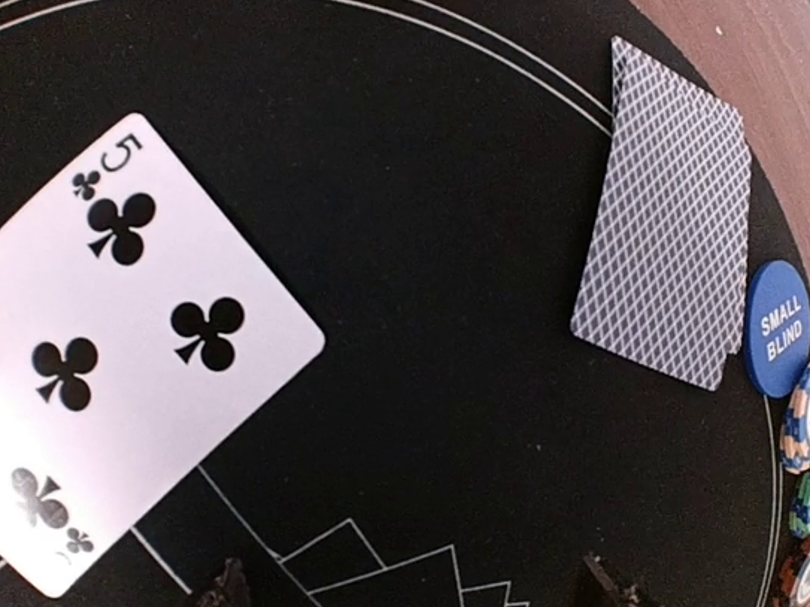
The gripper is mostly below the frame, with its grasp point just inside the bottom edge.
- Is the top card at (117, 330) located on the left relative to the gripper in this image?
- yes
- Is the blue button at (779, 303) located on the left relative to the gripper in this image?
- no
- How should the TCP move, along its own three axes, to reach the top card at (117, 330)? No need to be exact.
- 6 cm left; 5 cm up; 1 cm forward
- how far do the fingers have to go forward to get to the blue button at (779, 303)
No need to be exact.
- ~7 cm
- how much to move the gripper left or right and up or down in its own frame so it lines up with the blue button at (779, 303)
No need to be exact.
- 13 cm right; 4 cm up
